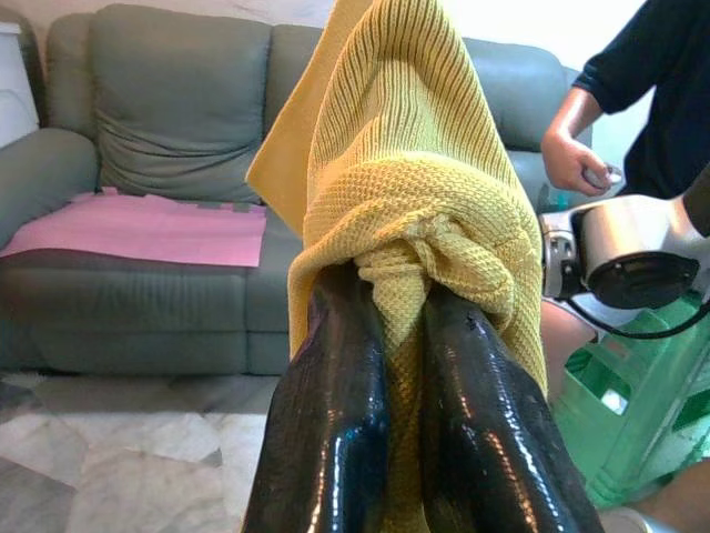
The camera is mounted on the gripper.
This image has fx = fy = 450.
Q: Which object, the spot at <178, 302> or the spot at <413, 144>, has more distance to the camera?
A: spot at <178, 302>
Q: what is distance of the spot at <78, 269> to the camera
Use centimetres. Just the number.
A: 96.1
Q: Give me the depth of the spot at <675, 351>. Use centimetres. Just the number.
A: 83.7
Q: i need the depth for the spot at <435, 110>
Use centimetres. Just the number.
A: 10.6
